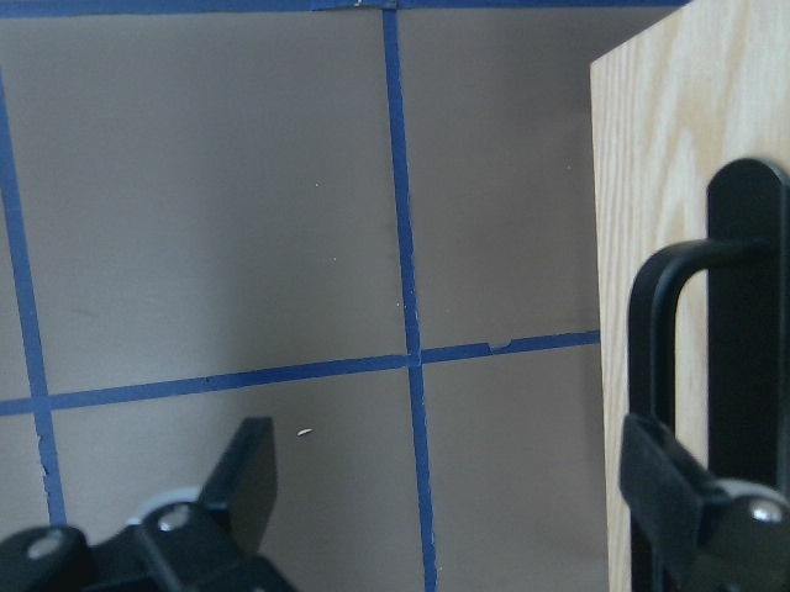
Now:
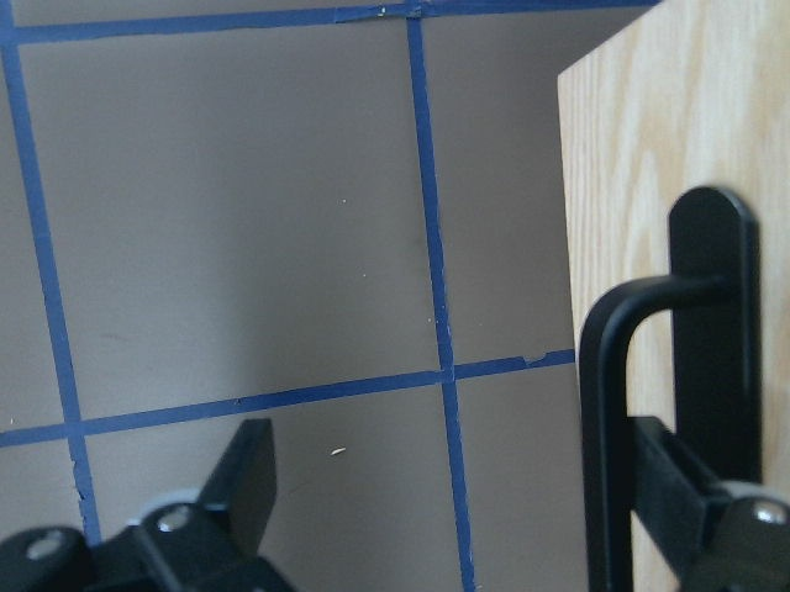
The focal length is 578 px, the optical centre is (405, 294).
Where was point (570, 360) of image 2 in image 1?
[533, 348]
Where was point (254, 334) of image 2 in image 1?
[225, 314]
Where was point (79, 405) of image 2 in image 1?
[46, 379]
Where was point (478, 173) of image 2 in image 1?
[448, 162]
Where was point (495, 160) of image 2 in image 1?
[465, 151]
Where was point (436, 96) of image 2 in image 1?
[409, 86]
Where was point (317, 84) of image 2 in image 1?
[293, 70]
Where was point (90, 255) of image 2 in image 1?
[62, 231]
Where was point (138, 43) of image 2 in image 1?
[116, 22]
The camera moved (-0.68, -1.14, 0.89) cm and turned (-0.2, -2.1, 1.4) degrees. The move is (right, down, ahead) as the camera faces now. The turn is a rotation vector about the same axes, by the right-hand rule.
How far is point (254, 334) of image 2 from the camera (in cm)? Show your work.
Match in image 1: (225, 314)
Lens distortion: small
With the camera's turn undone = (225, 314) rotated by (0.2, 2.1, -1.4) degrees = (249, 316)
Parallax in y = 316 − 334 = -18 px
Pixels from centre = 316 − 294 = 22 px
Depth = (focal length × move down − pixels from centre × move ahead) ÷ parallax = (578 × (-1.14) − 22 × 0.89) ÷ (-18) = (-658.92 − 19.58) ÷ (-18) = -678.5 ÷ (-18) = 37.7 cm
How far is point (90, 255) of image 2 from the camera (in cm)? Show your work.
Match in image 1: (62, 231)
Lens distortion: small
With the camera's turn undone = (62, 231) rotated by (0.2, 2.1, -1.4) degrees = (89, 238)
Parallax in y = 238 − 255 = -17 px
Pixels from centre = 238 − 294 = -56 px
Depth = (focal length × move down − pixels from centre × move ahead) ÷ parallax = (578 × (-1.14) − (-56) × 0.89) ÷ (-17) = (-658.92 − (-49.84)) ÷ (-17) = -609.08 ÷ (-17) = 35.8 cm
